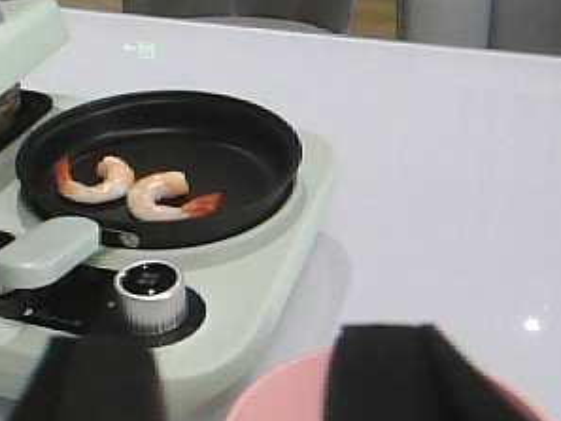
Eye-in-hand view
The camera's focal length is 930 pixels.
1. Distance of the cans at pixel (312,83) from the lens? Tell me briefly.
I can't spot any cans.
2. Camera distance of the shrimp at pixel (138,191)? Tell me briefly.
About 520 millimeters.
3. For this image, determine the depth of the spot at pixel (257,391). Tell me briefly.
Somewhere near 392 millimeters.
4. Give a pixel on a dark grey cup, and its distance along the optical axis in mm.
This photo doesn't show any dark grey cup.
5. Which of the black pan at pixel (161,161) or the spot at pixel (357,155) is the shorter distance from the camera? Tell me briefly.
Looks like the black pan at pixel (161,161).
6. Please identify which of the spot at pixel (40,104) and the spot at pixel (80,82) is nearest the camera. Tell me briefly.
The spot at pixel (40,104) is closest.
